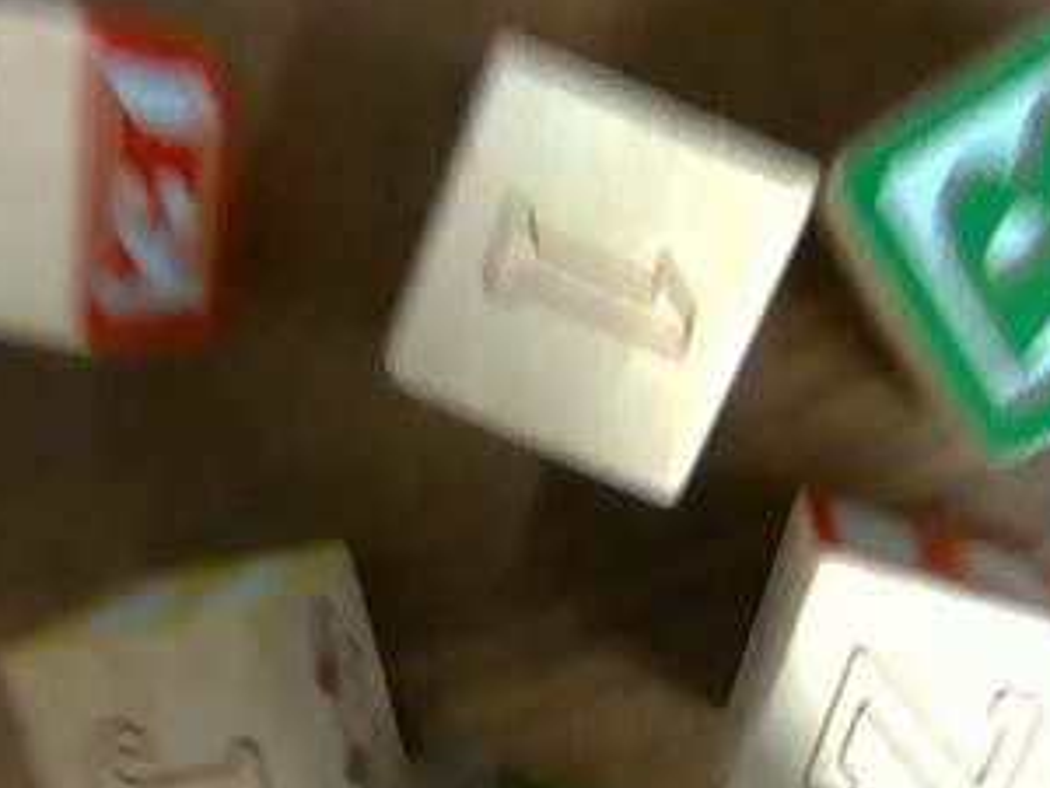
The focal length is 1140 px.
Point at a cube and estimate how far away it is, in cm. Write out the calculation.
Location: (621, 208)
Opposite edges: (517, 439), (663, 98)
Size in pixels = √((663 - 517)² + (439 - 98)²) = 371 px
Actual size ≈ 3.2 cm
Depth = focal length × actual size / size in pixels = 1140 × 3.2 / 371 = 9.8 cm
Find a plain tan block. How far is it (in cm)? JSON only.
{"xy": [201, 705], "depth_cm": 11.5}
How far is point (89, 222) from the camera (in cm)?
10.7
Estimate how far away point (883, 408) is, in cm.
12.8
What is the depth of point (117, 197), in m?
0.11
